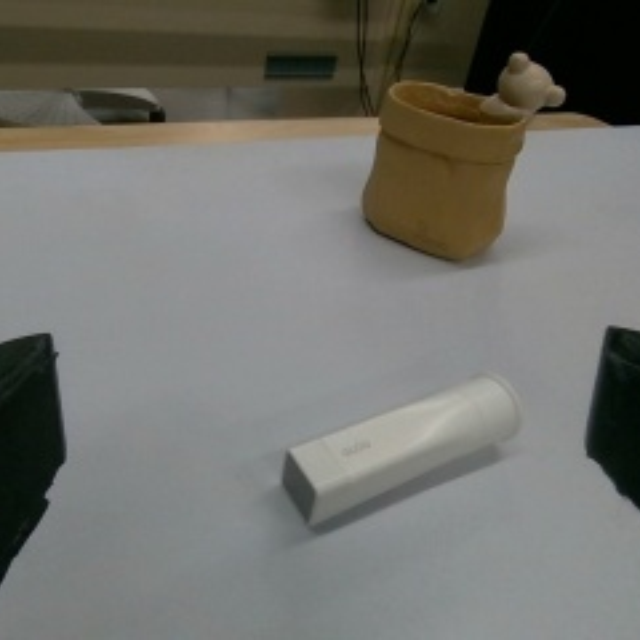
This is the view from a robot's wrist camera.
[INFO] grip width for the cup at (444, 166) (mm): 73
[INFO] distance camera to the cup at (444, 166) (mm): 302
